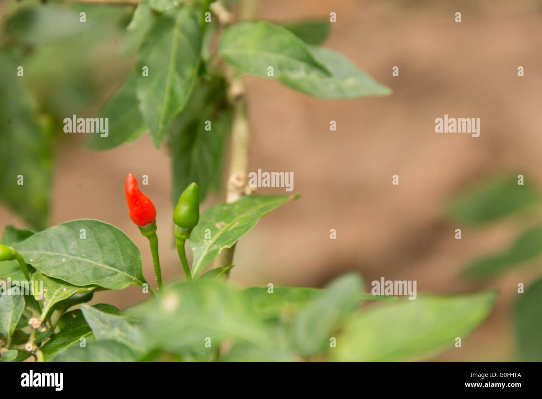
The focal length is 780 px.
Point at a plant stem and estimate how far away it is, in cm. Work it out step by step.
Location: (236, 156)
Opposite edges: (229, 264), (239, 79)
Span in the image = √((239 − 229)² + (264 − 79)²) = 185 px
Real span ≈ 8.9 cm
Distance from the camera = focal length × real span / span in the image = 780 × 8.9 / 185 = 37.5 cm
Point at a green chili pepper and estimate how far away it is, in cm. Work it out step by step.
Location: (187, 208)
Opposite edges: (183, 228), (193, 182)
Span in the image = √((193 − 183)² + (228 − 182)²) = 47 px
Real span ≈ 1.6 cm
Distance from the camera = focal length × real span / span in the image = 780 × 1.6 / 47 = 26.6 cm
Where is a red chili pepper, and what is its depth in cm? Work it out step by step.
Location: (139, 203)
Opposite edges: (128, 175), (147, 224)
Span in the image = √((147 − 128)² + (224 − 175)²) = 53 px
Real span ≈ 1.9 cm
Distance from the camera = focal length × real span / span in the image = 780 × 1.9 / 53 = 28.0 cm
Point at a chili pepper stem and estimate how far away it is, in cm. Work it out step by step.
Location: (154, 250)
Opposite edges: (148, 224), (161, 290)
Span in the image = √((161 − 148)² + (290 − 224)²) = 67 px
Real span ≈ 2.4 cm
Distance from the camera = focal length × real span / span in the image = 780 × 2.4 / 67 = 27.9 cm
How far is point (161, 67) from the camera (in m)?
0.330
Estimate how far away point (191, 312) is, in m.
0.210
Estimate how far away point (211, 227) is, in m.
0.304
